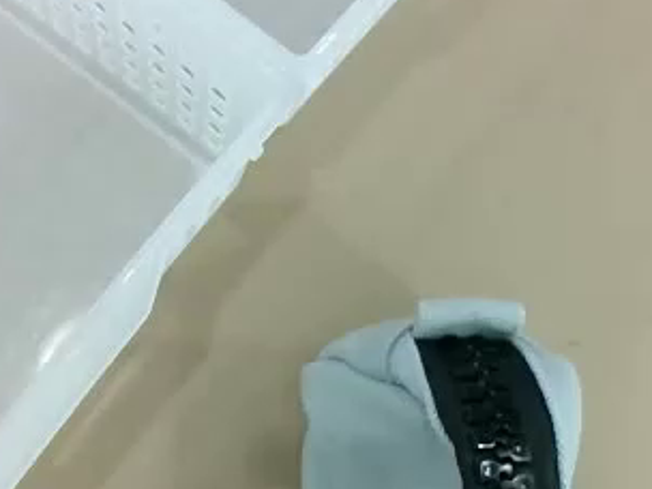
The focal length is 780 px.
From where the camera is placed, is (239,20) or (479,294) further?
(479,294)

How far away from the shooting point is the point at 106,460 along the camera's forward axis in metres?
0.25

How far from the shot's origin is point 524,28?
30.5 cm

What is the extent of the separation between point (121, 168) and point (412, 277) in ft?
0.36

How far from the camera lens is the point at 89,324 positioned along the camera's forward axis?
18.5cm

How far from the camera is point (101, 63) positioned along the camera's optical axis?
269 millimetres

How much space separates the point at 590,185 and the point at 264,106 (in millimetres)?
143

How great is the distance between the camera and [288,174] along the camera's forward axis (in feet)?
0.91

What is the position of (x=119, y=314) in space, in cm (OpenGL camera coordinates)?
(-5.1, -1.7, -18.7)

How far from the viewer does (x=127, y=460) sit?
0.25m

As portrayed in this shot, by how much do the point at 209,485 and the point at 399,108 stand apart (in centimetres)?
15.2

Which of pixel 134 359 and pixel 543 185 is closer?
pixel 134 359

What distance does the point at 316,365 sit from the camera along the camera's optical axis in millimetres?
248

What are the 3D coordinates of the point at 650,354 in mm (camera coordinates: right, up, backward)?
(125, -41, -281)

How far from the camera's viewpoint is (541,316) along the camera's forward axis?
0.912 ft

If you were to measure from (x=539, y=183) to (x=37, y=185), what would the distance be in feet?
0.60

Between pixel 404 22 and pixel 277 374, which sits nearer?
pixel 277 374
